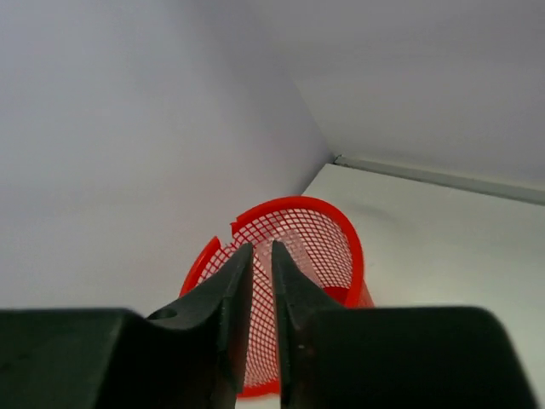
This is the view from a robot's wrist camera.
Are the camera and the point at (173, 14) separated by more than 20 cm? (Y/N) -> Y
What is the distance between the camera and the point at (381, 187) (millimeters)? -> Somewhere near 678 mm.
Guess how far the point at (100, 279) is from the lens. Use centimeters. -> It's 56 cm away.
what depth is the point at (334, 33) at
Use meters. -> The camera is 0.54 m from the point at (334, 33).
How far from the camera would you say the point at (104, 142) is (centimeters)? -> It's roughly 52 cm from the lens.
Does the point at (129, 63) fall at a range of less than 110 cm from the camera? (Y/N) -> Y
